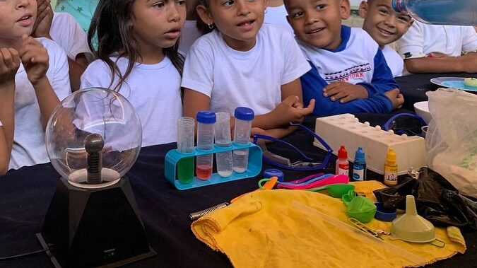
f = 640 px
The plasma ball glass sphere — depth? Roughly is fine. 0.91m
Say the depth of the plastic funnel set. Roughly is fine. 0.89m
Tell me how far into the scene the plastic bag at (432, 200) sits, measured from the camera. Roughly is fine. 0.97m
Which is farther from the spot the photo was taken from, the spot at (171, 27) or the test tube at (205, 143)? the spot at (171, 27)
